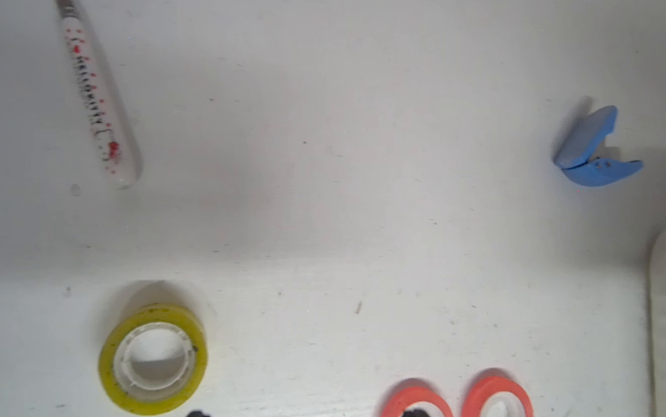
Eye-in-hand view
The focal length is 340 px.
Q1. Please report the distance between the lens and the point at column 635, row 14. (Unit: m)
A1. About 0.333 m from the camera.

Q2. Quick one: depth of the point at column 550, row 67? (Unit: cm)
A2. The depth is 29.1 cm.

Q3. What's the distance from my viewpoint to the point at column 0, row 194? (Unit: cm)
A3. I'd say 15.3 cm.

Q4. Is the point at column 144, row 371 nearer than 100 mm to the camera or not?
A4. no

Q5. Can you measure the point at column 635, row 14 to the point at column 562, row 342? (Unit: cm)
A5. The distance is about 28.1 cm.

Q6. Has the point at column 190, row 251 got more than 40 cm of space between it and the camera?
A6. no

